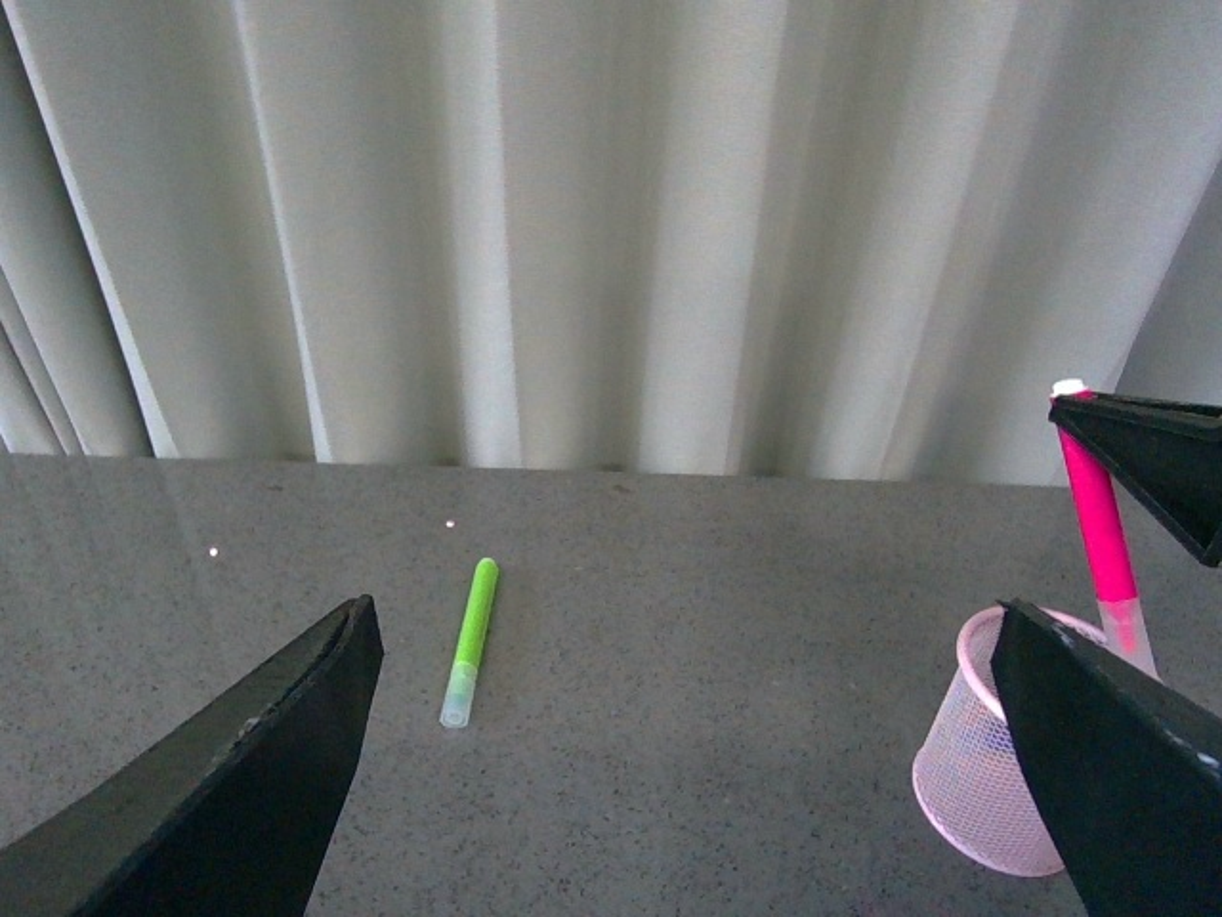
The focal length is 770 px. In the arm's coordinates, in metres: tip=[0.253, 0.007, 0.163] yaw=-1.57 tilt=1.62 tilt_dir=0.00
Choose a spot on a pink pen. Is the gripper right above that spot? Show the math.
Pink pen: pixel (1093, 491)
Going straight down, the gripper lands: below the picture
Error right in the picture ~ 0.178 m
Error up in the picture ~ 0.170 m
Picture right, in the arm's axes = (cos(yaw), sin(yaw)) = (cos(-1.57), sin(-1.57)) = (0.001, -1.000)
Picture up, in the arm's axes = (-sin(yaw), cos(yaw)) = (1.000, 0.001)
Move = error right * picture right + error up * picture up = 0.178 * (0.001, -1.000) + 0.170 * (1.000, 0.001) = (0.170, -0.178) m
Goal = tip + move = (0.253, 0.007) + (0.170, -0.178) = (0.423, -0.171) m
Distance to move = sqrt(0.170**2 + (-0.178)**2) = 0.246 m
Lined up (within 0.02 m)? 0.246 >= 0.02, so no
